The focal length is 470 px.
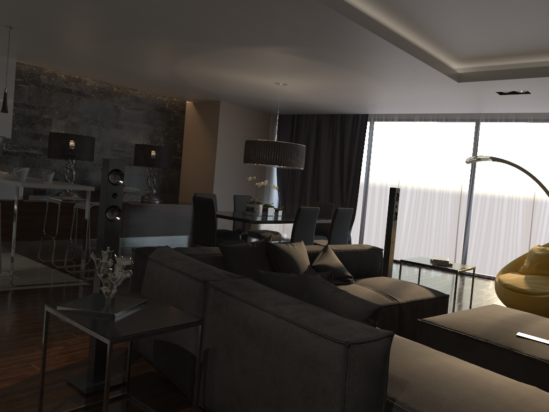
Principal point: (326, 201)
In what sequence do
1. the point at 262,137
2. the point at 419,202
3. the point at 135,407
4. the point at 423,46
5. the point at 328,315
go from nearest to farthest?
1. the point at 328,315
2. the point at 135,407
3. the point at 423,46
4. the point at 419,202
5. the point at 262,137

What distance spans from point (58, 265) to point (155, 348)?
354 cm

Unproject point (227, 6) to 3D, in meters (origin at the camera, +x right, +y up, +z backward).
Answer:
(-0.74, 1.46, -3.54)

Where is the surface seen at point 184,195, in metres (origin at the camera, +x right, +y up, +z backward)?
(-2.60, 0.11, -8.62)

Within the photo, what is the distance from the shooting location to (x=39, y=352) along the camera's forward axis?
9.93ft

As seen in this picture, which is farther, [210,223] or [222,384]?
[210,223]

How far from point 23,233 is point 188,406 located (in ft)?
15.9

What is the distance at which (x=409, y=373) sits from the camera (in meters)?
2.13

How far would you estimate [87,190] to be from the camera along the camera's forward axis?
4861mm

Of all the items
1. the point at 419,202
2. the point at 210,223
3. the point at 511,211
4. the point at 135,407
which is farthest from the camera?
the point at 419,202

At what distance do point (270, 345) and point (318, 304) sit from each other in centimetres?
35

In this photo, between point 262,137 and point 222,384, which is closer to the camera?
point 222,384

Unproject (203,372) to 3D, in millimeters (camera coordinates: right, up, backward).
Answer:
(-623, -866, -2387)

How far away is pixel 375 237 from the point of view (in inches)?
333

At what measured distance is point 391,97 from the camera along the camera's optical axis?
646 cm

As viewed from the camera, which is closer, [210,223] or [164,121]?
[210,223]

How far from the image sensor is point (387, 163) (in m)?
8.34

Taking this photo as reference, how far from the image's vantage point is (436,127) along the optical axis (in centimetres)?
789

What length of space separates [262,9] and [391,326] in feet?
8.39

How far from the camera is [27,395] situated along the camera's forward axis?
8.09 ft

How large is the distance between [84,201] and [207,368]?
13.9 feet

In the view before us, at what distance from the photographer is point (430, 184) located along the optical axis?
791 centimetres

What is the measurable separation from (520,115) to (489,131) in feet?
1.67
